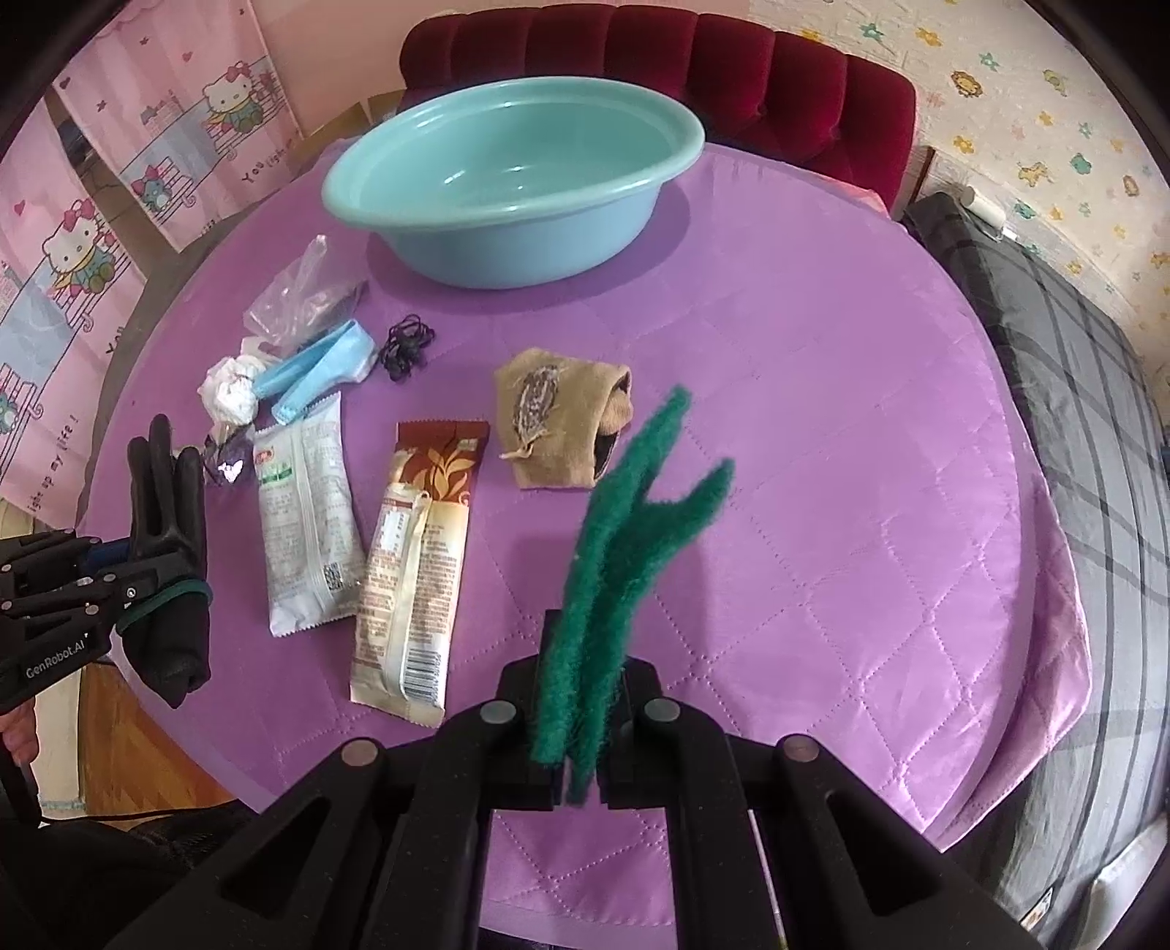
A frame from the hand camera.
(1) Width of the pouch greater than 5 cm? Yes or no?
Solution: Yes.
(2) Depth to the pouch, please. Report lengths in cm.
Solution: 20.3 cm.
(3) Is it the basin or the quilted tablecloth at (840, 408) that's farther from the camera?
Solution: The quilted tablecloth.
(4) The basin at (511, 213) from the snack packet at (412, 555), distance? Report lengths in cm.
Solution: 17.5 cm.
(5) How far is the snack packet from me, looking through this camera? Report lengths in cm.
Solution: 21.0 cm.
